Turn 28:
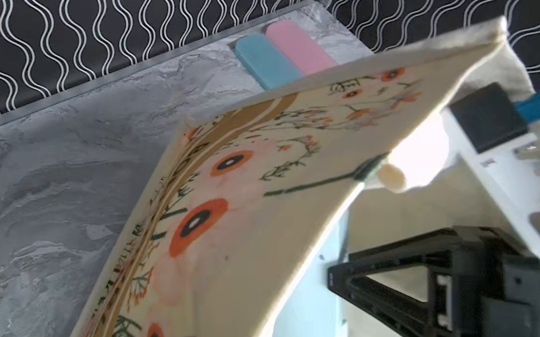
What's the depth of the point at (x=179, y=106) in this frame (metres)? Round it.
Approximately 0.53 m.

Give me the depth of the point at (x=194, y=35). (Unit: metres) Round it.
0.63 m or so.

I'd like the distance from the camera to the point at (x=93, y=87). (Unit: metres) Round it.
0.50 m from the camera.

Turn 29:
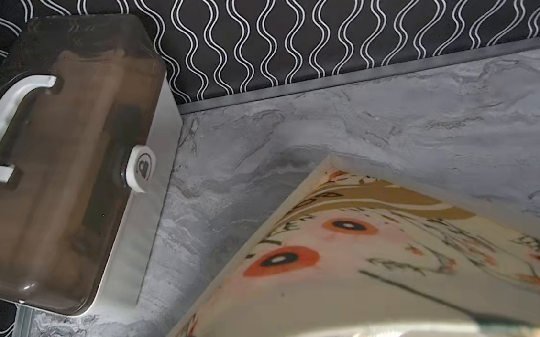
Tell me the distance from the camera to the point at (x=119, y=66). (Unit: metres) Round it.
The depth is 0.34 m.

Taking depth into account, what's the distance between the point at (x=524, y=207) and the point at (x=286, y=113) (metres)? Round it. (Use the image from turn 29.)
Roughly 0.33 m in a straight line.

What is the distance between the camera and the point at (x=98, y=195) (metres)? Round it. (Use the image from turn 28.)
That's 0.41 m.

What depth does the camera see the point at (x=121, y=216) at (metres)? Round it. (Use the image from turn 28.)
Its depth is about 0.41 m.

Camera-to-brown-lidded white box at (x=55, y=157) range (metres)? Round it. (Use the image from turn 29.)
Depth: 0.29 m.

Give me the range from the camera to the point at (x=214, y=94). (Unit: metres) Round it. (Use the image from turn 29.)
About 0.59 m.

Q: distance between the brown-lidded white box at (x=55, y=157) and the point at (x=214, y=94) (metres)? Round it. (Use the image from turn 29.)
About 0.34 m.

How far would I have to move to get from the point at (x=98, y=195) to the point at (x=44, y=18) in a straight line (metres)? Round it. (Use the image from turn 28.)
Approximately 0.25 m.

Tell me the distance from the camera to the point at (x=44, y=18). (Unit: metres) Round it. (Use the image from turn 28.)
It's roughly 0.41 m from the lens.

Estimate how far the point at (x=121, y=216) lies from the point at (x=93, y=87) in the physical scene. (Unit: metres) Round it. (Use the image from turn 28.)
It comes to 0.23 m.

